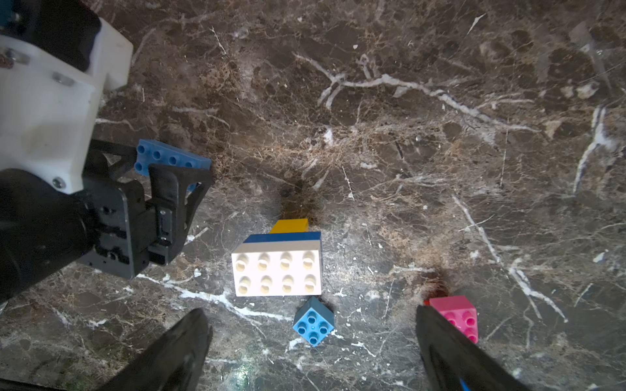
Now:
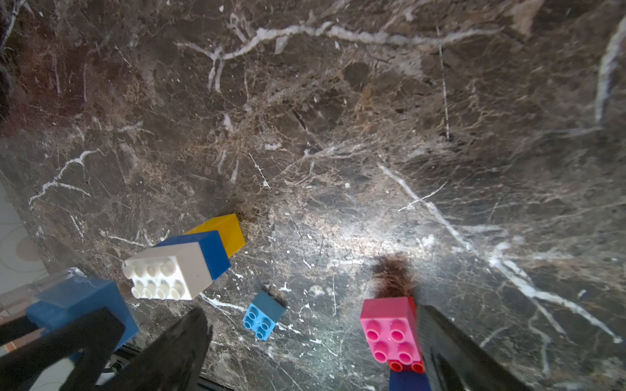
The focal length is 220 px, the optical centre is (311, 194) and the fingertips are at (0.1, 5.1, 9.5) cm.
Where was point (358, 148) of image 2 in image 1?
[440, 181]
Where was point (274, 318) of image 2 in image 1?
[331, 322]
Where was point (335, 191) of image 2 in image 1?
[414, 210]
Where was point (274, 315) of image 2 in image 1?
[329, 320]
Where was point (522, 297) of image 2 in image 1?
[523, 295]
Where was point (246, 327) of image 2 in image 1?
[298, 333]
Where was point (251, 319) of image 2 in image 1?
[308, 324]
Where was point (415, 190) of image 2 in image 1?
[473, 217]
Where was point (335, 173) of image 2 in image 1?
[417, 197]
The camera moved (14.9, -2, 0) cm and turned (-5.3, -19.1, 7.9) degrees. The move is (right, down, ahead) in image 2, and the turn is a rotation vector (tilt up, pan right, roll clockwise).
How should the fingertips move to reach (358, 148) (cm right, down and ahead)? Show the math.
Match in image 1: (440, 181)
Lens distortion: small
With the camera's turn undone = (440, 181) rotated by (5.3, 19.1, -7.9) degrees = (566, 122)
Disparity in x = 566 - 358 = 208 px
Pixels from centre = 566 - 311 = 255 px
Depth = (focal length · move right - pixels from centre · move ahead) / disparity = (220 · 14.9 - 255 · 0) / 208 = (3278 - 0) / 208 = 3278 / 208 = 15.8 cm
Right of the camera ≈ 3.3 cm
Down from the camera ≈ -3.1 cm
Offset = (right, down, depth) - fingertips = (3.3, -3.1, 15.8) - (0.1, 5.1, 9.5) = (3.2, -8.2, 6.3) cm
Between the fingers? no
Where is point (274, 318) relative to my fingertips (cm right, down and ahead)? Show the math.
Match in image 1: (331, 322)
Lens distortion: small
With the camera's turn undone = (331, 322) rotated by (5.3, 19.1, -7.9) degrees = (425, 298)
Disparity in x = 425 - 274 = 151 px
Pixels from centre = 425 - 311 = 114 px
Depth = (focal length · move right - pixels from centre · move ahead) / disparity = (220 · 14.9 - 114 · 0) / 151 = (3278 - 0) / 151 = 3278 / 151 = 21.7 cm
Right of the camera ≈ -3.7 cm
Down from the camera ≈ 11.5 cm
Offset = (right, down, depth) - fingertips = (-3.7, 11.5, 21.7) - (0.1, 5.1, 9.5) = (-3.8, 6.4, 12.2) cm
Between the fingers? no
